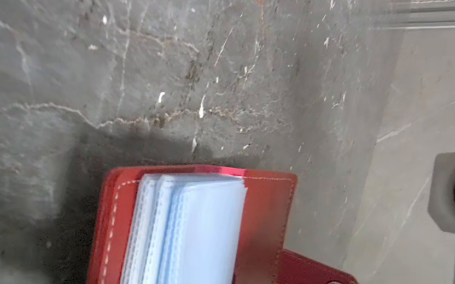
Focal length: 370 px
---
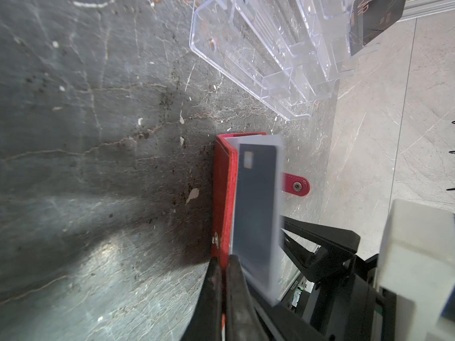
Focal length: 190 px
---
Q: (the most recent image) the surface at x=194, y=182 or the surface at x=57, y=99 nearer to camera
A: The surface at x=57, y=99
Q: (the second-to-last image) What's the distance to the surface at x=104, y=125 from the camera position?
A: Approximately 95 millimetres
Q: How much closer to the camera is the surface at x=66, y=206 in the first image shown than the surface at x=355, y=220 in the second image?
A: 572 millimetres
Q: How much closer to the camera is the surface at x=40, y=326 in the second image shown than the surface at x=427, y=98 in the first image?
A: 752 millimetres
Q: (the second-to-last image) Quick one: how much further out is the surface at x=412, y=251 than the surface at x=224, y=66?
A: Approximately 600 millimetres
